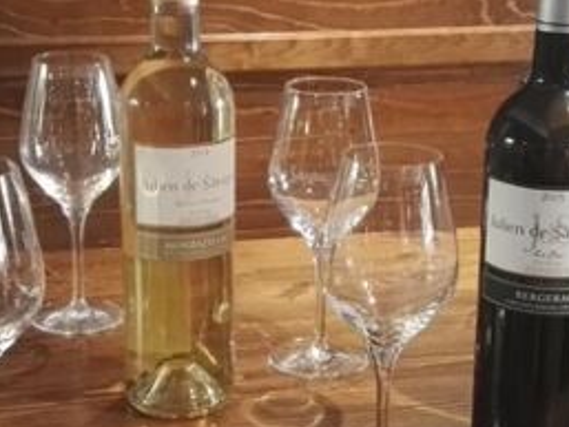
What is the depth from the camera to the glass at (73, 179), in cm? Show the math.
Edge pixels: (68, 50), (72, 337)
Real span parallel to the image plane ≈ 21.7 cm
Span in the image = √((72 - 68)² + (337 - 50)²) = 287 px
Focal length ≈ 1260 px
Distance = focal length · real span / span in the image = 1260 · 21.7 / 287 = 95.3 cm
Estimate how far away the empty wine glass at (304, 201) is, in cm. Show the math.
Edge pixels: (326, 76), (312, 380)
Real span parallel to the image plane ≈ 21.4 cm
Span in the image = √((326 - 312)² + (380 - 76)²) = 304 px
Distance = focal length · real span / span in the image = 1260 · 21.4 / 304 = 88.7 cm
